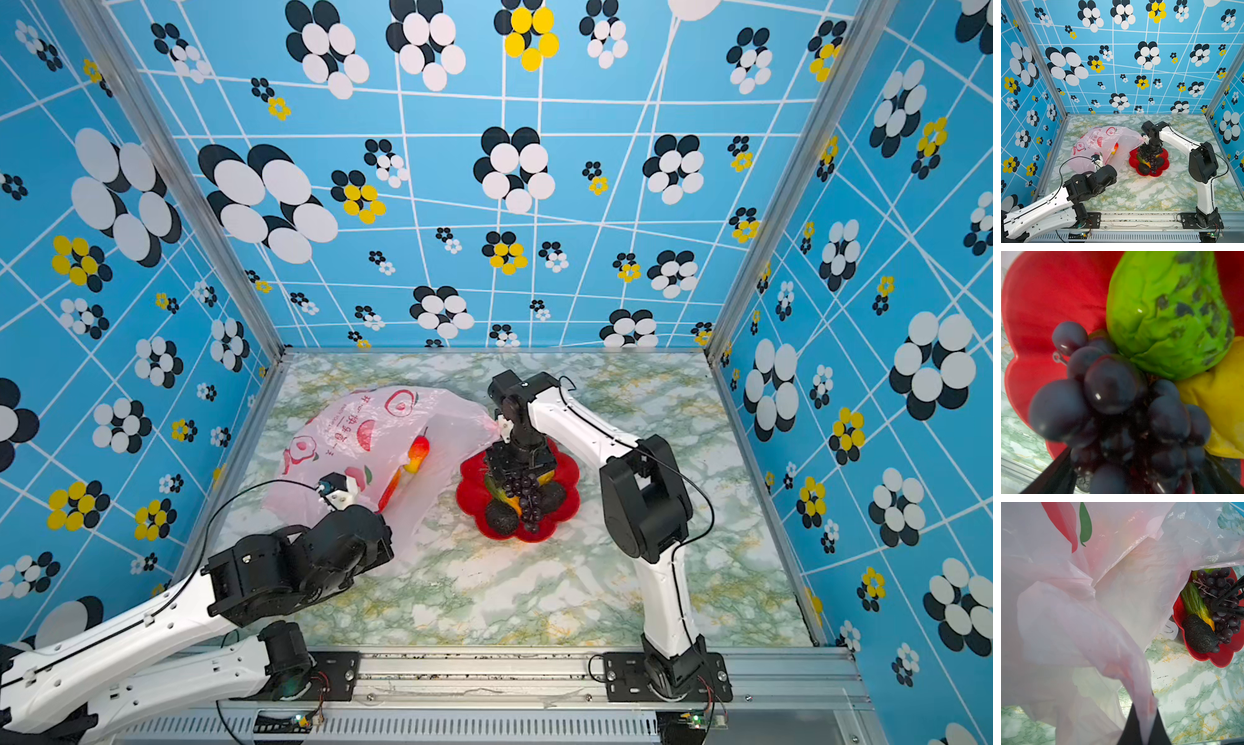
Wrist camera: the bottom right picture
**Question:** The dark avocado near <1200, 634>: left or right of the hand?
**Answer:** right

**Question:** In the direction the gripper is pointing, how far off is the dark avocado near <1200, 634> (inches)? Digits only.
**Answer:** 6.3

